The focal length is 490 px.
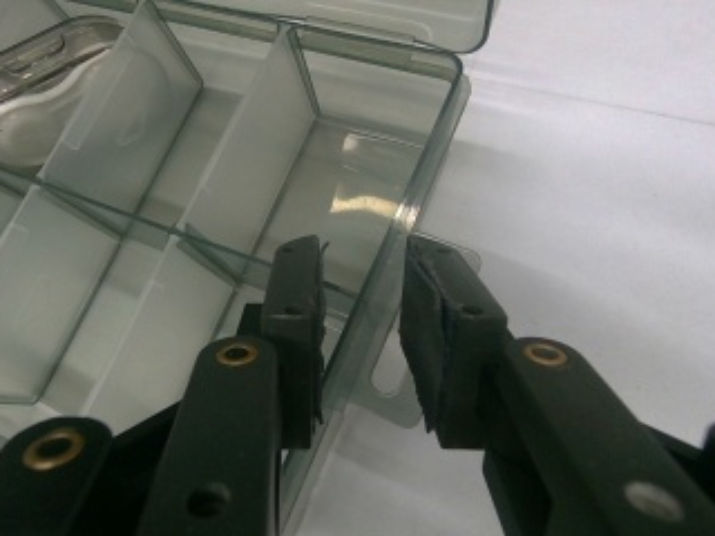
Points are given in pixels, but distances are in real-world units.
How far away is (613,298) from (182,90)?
152 millimetres

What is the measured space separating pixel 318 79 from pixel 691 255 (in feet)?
0.410

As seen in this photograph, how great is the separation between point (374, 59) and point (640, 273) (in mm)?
93

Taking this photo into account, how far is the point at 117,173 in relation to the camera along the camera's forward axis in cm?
15.2

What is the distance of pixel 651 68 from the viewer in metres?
0.157

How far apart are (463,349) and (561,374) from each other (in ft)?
0.045

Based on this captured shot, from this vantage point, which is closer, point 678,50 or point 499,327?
point 499,327

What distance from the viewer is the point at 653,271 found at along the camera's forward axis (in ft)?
0.453

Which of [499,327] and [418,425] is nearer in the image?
[499,327]

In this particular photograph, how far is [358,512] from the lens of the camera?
12.9 centimetres

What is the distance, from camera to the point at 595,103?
156 millimetres

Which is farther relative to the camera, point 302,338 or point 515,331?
point 515,331

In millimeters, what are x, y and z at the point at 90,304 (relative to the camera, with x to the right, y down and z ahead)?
(-90, 12, 158)

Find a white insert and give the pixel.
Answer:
[23,128]

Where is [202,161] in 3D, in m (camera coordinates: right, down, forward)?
(-0.056, -0.038, 0.171)

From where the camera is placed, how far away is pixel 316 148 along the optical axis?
164 mm

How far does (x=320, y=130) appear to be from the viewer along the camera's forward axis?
166 mm

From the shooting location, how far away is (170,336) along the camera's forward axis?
0.126 metres
